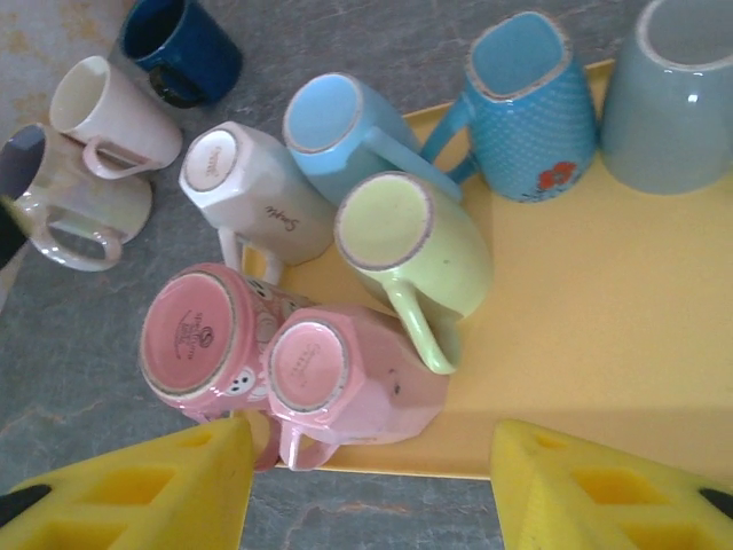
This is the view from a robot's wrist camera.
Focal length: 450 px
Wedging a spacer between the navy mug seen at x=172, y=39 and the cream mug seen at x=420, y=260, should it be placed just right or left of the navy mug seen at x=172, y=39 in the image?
Right.
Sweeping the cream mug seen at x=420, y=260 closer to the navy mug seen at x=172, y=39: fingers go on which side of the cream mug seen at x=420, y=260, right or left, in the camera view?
Right.
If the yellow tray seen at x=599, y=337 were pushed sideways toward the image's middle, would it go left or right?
Left.
